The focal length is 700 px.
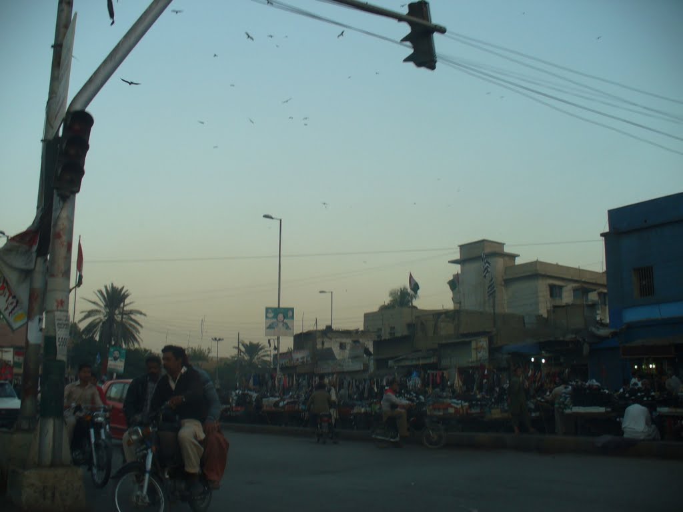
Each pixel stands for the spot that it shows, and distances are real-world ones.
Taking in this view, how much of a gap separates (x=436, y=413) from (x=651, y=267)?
1260cm

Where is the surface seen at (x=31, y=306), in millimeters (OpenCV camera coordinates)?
(-3781, 613, 8539)

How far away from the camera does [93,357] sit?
5541cm

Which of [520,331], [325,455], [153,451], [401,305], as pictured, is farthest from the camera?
[401,305]

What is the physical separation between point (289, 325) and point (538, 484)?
24.1 meters

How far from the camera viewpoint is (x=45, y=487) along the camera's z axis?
6.94 metres

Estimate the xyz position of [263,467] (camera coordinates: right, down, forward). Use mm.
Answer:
(-1388, 3770, 12523)

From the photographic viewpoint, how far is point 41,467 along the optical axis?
23.3 feet

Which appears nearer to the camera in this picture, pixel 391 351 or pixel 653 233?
pixel 653 233

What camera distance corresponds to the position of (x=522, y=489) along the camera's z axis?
9297mm

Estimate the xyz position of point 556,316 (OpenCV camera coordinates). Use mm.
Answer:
(11781, 3306, 38406)

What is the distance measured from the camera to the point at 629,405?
16094 mm

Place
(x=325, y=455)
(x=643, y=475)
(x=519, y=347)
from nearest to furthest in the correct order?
1. (x=643, y=475)
2. (x=325, y=455)
3. (x=519, y=347)

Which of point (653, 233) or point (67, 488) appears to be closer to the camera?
point (67, 488)

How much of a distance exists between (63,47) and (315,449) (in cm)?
1172

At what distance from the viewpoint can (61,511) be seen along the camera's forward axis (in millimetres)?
6980

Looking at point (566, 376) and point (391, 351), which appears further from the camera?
point (391, 351)

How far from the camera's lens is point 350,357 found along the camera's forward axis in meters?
52.7

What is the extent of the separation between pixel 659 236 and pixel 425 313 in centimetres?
3465

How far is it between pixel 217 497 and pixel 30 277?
12.0 ft

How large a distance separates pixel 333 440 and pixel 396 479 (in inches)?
387

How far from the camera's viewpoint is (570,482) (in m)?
9.92

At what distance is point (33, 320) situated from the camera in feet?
27.5
